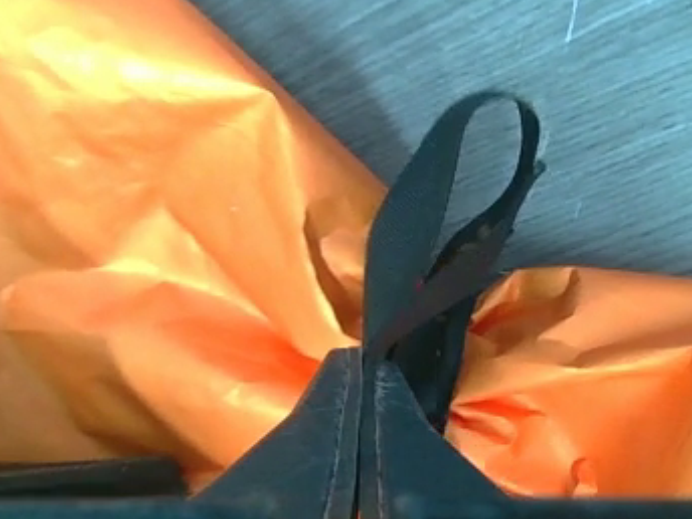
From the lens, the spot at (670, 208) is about 21.6 cm away.
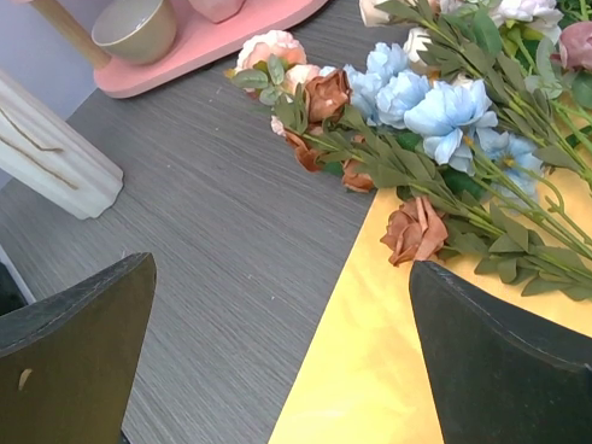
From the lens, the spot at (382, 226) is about 40.3 cm away.
